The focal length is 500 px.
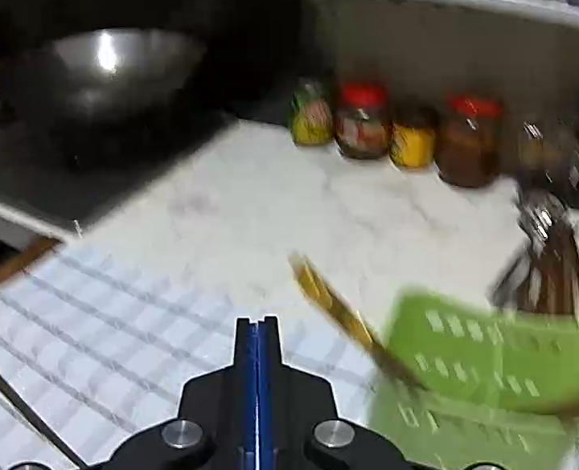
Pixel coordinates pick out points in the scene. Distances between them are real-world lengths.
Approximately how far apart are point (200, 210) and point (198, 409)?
0.566 m

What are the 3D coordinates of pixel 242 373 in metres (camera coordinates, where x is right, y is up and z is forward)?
(-0.009, -0.029, 0.100)

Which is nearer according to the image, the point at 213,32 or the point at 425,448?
the point at 425,448

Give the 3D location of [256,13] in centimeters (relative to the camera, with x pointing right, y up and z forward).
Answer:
(-5.1, 36.3, 75.4)

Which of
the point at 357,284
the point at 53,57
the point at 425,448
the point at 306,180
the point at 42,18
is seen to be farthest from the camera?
the point at 42,18

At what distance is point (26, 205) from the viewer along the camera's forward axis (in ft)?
2.079

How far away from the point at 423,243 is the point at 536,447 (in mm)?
365

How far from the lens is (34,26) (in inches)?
38.12

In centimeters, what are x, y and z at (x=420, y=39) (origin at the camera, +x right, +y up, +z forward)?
(19.8, 28.8, 68.1)

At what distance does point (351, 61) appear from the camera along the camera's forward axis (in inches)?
29.48

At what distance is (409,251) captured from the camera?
22.40 inches

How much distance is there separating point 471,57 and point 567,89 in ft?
0.496

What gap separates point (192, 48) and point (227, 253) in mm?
389

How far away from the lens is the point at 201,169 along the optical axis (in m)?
0.737

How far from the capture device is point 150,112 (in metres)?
0.715

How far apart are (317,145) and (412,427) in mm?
601

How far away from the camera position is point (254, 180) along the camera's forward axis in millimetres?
711

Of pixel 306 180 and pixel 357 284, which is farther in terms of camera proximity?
pixel 306 180

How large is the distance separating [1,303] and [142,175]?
0.992 feet

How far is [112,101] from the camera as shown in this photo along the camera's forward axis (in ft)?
2.137

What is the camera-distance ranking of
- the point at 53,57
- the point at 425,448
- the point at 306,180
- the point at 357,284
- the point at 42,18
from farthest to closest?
the point at 42,18
the point at 53,57
the point at 306,180
the point at 357,284
the point at 425,448

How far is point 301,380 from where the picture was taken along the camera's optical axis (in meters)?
0.101
